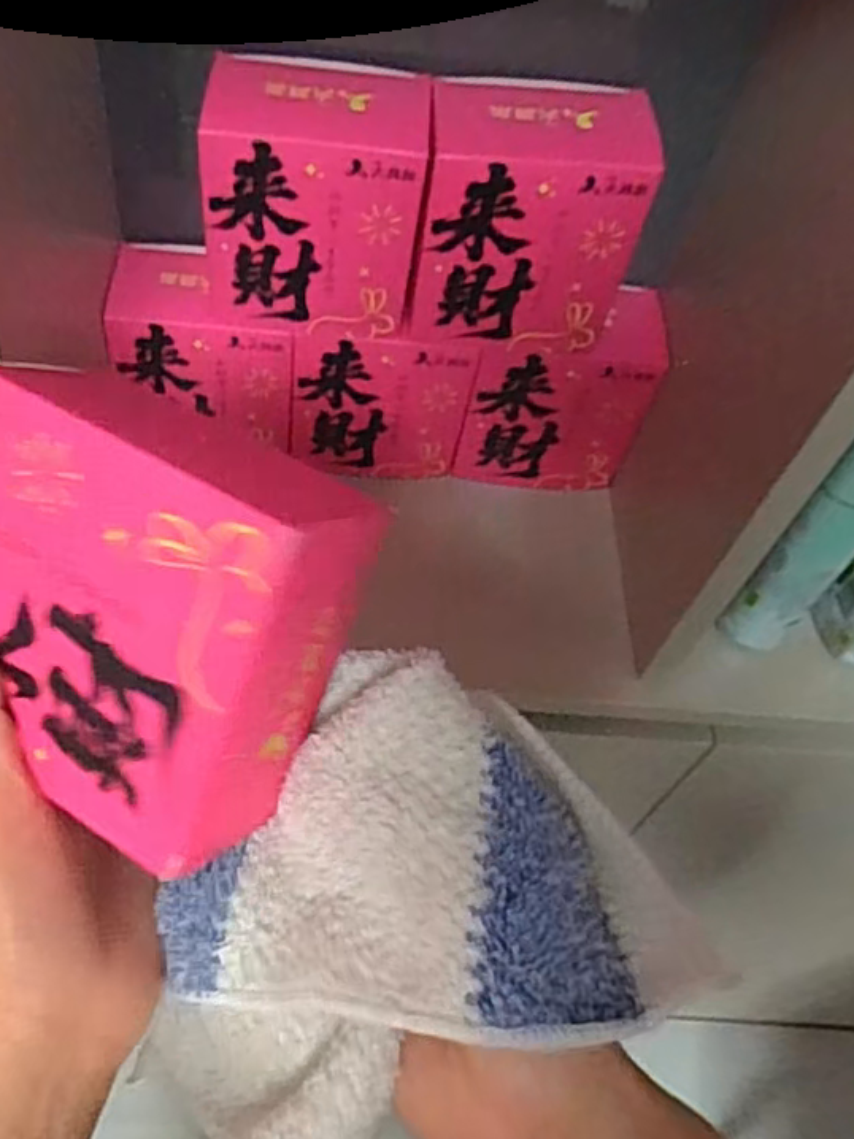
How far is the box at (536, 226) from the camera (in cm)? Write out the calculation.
Opposite edges: (536, 81), (536, 337)
Actual span ≈ 12.9 cm
Span in the image = 337 − 81 = 256 px
Focal length ≈ 950 px
Depth = focal length × actual span ÷ span in the image = 950 × 12.9 ÷ 256 = 47.9 cm
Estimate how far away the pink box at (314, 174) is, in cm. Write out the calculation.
Opposite edges: (307, 58), (307, 321)
Actual span ≈ 13.2 cm
Span in the image = 321 − 58 = 263 px
Depth = focal length × actual span ÷ span in the image = 950 × 13.2 ÷ 263 = 47.7 cm
